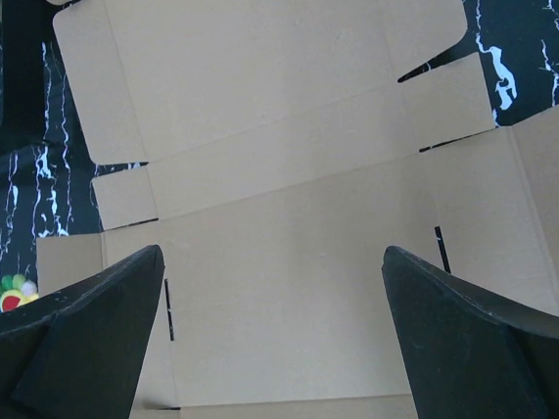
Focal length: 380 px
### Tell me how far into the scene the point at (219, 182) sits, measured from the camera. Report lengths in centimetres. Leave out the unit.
37.0

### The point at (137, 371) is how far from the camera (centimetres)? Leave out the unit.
12.3

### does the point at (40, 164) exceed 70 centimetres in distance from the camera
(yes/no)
No.

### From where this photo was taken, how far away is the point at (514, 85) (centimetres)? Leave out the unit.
28.8

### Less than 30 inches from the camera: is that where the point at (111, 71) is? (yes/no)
Yes.

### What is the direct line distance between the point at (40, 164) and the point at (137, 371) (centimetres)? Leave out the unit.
43.9

